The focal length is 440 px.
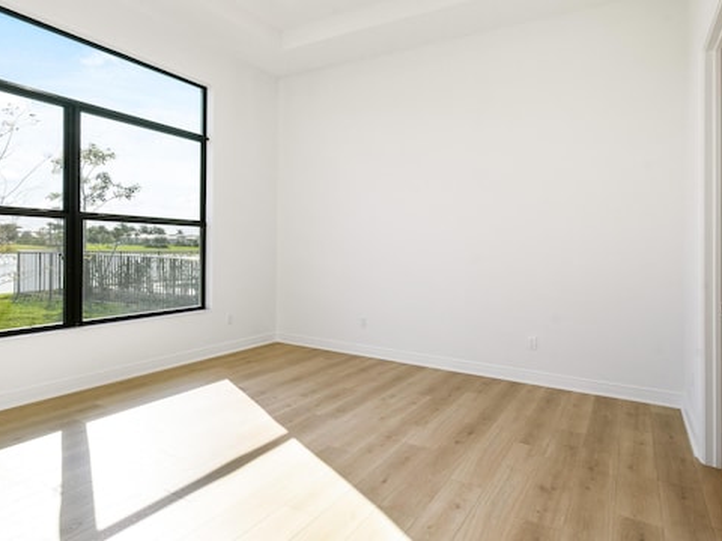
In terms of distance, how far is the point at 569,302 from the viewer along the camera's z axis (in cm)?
384

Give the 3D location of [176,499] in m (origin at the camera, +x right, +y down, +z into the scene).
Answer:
(-0.87, 1.09, 2.08)

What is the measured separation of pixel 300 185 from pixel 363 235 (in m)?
1.10

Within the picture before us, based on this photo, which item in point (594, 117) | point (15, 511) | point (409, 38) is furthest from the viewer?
point (409, 38)

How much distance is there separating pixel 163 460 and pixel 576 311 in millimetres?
3329

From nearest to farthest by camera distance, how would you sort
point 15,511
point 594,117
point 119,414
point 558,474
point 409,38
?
point 15,511, point 558,474, point 119,414, point 594,117, point 409,38

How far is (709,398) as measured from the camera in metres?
2.45

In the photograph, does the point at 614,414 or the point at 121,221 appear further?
the point at 121,221

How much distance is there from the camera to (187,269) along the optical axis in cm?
460

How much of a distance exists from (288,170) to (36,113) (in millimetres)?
2635

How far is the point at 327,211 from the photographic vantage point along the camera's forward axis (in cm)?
520

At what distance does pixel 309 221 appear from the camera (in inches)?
210

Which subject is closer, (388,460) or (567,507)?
(567,507)

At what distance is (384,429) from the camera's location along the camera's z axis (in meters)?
2.95

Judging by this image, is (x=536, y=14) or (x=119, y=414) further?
(x=536, y=14)

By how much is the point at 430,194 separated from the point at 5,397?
3.91m

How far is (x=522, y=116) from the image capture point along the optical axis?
13.1ft

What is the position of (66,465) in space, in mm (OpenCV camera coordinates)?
(-1591, 1054, 2373)

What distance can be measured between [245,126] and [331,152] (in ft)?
3.37

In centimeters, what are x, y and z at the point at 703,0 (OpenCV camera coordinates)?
(202, -159, 262)

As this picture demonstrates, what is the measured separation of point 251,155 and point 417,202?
2.06m

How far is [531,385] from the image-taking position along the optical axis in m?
3.94

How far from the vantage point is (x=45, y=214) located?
3.43m
